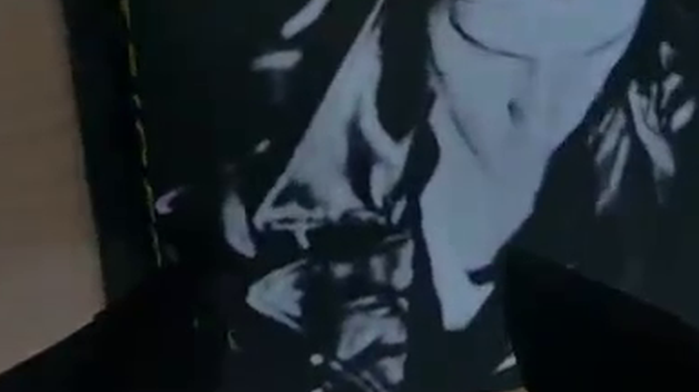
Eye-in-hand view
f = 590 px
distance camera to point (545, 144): 126 mm.
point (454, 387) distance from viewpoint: 139 mm.
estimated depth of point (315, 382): 122 mm.
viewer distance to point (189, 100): 92 mm.
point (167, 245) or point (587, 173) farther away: Point (587, 173).
